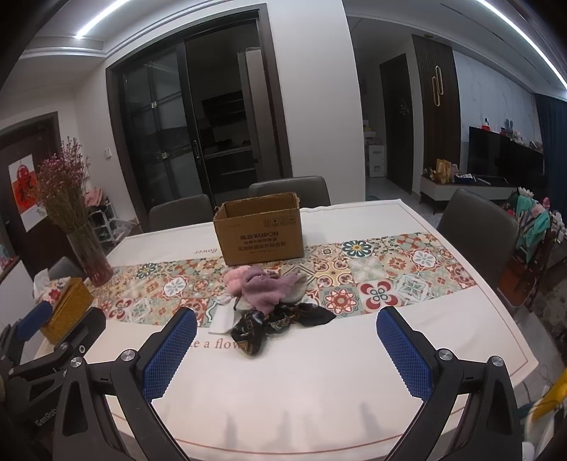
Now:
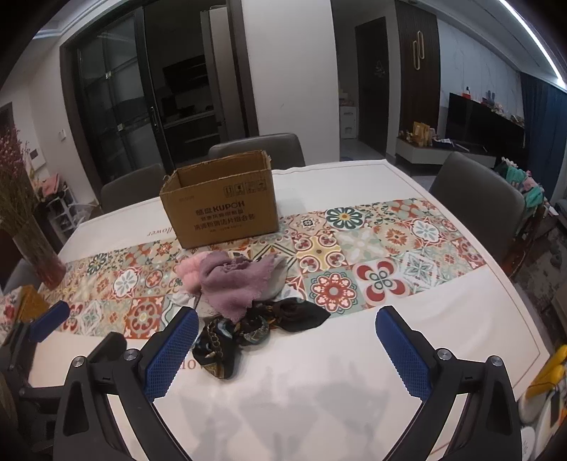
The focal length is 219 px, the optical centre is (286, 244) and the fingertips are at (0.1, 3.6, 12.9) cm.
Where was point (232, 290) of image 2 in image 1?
[265, 292]
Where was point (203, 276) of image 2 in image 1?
[245, 281]
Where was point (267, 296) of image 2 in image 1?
[290, 300]
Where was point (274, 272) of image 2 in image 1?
[297, 284]
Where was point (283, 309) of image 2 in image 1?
[301, 308]
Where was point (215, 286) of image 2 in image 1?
[253, 289]
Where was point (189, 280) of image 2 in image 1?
[233, 285]
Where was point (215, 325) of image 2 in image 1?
[250, 315]
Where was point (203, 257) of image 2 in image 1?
[245, 269]
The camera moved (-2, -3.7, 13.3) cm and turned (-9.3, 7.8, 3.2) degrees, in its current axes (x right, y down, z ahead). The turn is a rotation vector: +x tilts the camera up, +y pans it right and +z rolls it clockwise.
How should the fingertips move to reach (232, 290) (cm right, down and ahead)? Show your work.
Match in image 1: (265, 292)
Lens distortion: small
Without the rotation = (265, 292) rotated by (9.3, -7.8, -3.2) degrees = (237, 258)
Parallax in y = 258 − 290 = -32 px
Pixels from centre = 258 − 244 = 14 px
Depth = (focal length × move down − pixels from centre × move ahead) / parallax = (219 × (-3.7) − 14 × 13.3) / (-32) = (-810.3 − 186.2) / (-32) = -996.5 / (-32) = 31.1 cm
Right of the camera ≈ -8.0 cm
Down from the camera ≈ 6.8 cm
From the fingertips = (right, down, depth) − fingertips = (-8.0, 6.8, 31.1) − (0.1, 3.6, 12.9) = (-8.1, 3.2, 18.2) cm
Between the fingers? no
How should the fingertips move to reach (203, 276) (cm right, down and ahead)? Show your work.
Match in image 1: (245, 281)
Lens distortion: small
Without the rotation = (245, 281) rotated by (9.3, -7.8, -3.2) degrees = (215, 249)
Parallax in y = 249 − 276 = -27 px
Pixels from centre = 249 − 244 = 5 px
Depth = (focal length × move down − pixels from centre × move ahead) / parallax = (219 × (-3.7) − 5 × 13.3) / (-27) = (-810.3 − 66.5) / (-27) = -876.8 / (-27) = 32.5 cm
Right of the camera ≈ -13.1 cm
Down from the camera ≈ 5.0 cm
From the fingertips = (right, down, depth) − fingertips = (-13.1, 5.0, 32.5) − (0.1, 3.6, 12.9) = (-13.2, 1.4, 19.6) cm
Between the fingers? no
